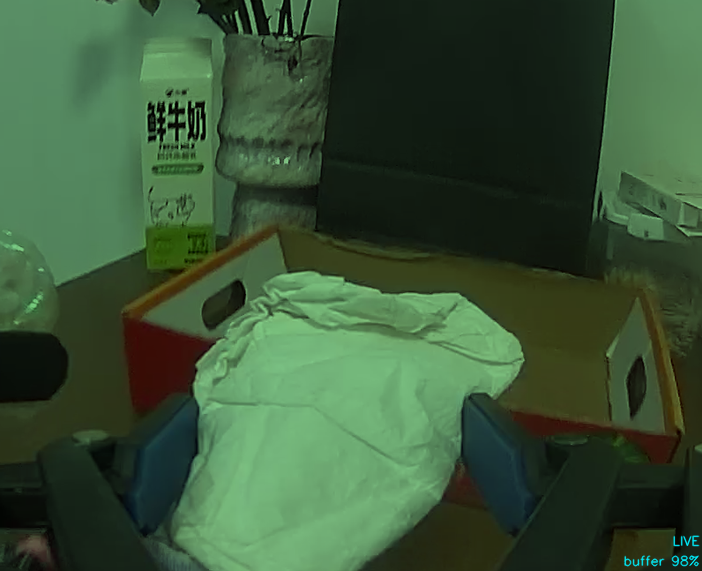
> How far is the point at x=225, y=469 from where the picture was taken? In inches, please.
The depth is 4.9 inches.
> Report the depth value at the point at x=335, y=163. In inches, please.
24.0 inches or so.
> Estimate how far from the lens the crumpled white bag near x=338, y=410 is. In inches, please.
The camera is 5.4 inches from the crumpled white bag near x=338, y=410.
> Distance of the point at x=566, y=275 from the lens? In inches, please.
20.4 inches.
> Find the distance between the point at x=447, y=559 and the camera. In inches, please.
Roughly 12.4 inches from the viewpoint.
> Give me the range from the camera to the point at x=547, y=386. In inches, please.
19.2 inches or so.
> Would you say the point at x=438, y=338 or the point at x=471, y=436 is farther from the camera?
The point at x=438, y=338 is the more distant one.
